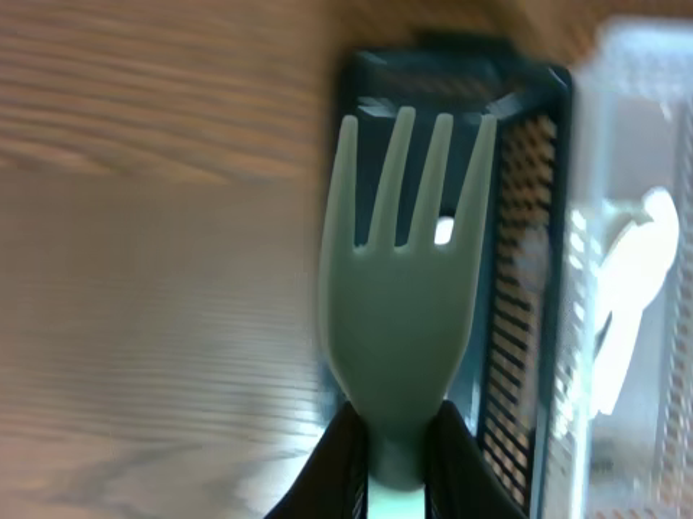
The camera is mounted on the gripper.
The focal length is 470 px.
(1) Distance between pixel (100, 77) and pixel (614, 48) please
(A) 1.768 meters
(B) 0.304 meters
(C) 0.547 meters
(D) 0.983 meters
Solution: B
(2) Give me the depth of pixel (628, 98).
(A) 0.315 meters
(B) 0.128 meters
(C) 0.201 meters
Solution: A
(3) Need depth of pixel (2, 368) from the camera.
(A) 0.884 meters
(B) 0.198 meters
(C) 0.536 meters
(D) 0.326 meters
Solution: D
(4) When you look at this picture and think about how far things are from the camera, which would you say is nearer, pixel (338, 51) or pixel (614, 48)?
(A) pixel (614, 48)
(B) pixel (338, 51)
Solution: A
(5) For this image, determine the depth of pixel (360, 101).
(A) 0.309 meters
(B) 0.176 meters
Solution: A
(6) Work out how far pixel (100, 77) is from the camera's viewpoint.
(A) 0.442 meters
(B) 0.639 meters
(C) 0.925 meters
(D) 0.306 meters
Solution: D
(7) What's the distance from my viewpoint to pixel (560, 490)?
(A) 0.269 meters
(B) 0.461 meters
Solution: A
